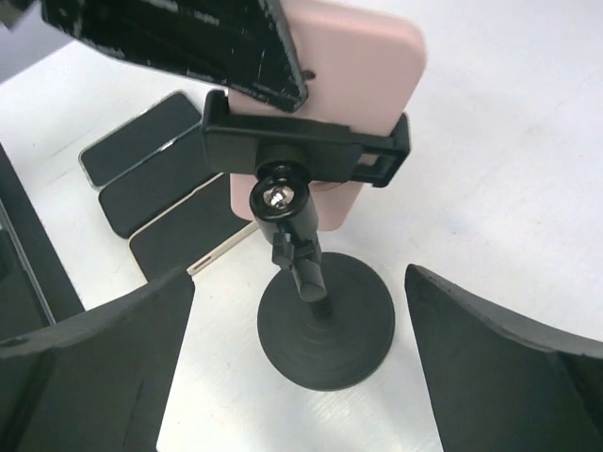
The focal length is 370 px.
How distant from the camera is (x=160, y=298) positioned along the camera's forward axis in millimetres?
116

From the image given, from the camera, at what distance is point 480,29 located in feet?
1.429

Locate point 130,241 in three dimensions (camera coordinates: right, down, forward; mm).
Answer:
(-170, 10, 361)

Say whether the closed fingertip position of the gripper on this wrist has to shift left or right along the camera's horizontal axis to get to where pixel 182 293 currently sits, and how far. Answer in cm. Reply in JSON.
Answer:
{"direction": "left", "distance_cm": 4.4}

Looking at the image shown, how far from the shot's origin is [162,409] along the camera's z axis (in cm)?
11.8

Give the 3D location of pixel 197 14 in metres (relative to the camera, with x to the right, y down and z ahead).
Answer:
(-0.033, -0.069, 0.115)

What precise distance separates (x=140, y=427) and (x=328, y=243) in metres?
0.249

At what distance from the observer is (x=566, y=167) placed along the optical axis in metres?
0.336

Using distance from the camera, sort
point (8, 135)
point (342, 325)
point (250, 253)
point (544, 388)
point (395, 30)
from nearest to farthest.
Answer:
1. point (544, 388)
2. point (395, 30)
3. point (342, 325)
4. point (250, 253)
5. point (8, 135)

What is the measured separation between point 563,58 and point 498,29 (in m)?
0.081

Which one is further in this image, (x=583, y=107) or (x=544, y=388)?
(x=583, y=107)

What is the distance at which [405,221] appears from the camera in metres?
0.336

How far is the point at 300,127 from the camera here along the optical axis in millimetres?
159

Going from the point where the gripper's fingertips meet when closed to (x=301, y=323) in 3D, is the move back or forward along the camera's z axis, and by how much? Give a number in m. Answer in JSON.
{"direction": "forward", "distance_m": 0.151}

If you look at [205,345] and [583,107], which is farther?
[583,107]

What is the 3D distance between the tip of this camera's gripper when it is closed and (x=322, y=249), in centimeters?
18.8

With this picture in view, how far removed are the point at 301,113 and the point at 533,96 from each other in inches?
13.25

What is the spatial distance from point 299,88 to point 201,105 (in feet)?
1.146

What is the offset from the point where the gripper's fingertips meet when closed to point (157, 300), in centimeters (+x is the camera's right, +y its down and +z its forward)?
(-4.4, 0.4, -3.6)

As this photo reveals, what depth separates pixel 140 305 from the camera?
0.102 metres

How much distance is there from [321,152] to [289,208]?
0.031 m

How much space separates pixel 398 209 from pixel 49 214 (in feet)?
1.241

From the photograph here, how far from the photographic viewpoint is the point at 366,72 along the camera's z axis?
14.1cm

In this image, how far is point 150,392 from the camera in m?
0.109

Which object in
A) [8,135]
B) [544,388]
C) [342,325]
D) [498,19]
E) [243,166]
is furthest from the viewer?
[8,135]

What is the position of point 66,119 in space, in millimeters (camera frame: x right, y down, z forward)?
(-312, -148, 480)

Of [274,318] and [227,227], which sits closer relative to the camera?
[274,318]
